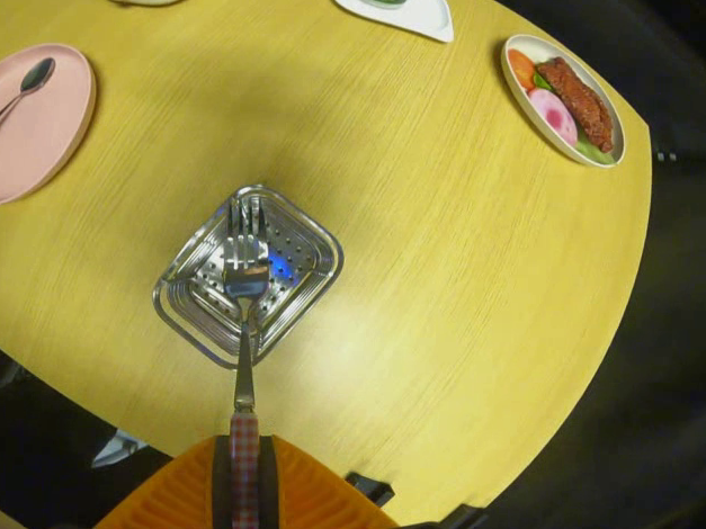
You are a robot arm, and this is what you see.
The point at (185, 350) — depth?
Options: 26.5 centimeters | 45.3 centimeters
26.5 centimeters
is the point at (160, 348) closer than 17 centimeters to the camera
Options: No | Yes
No
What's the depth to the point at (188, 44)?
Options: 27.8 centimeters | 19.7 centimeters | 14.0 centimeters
27.8 centimeters
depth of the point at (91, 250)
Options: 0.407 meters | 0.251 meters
0.251 meters
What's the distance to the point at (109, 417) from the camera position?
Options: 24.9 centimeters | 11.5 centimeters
24.9 centimeters
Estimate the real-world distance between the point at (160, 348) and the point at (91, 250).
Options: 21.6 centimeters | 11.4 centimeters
11.4 centimeters
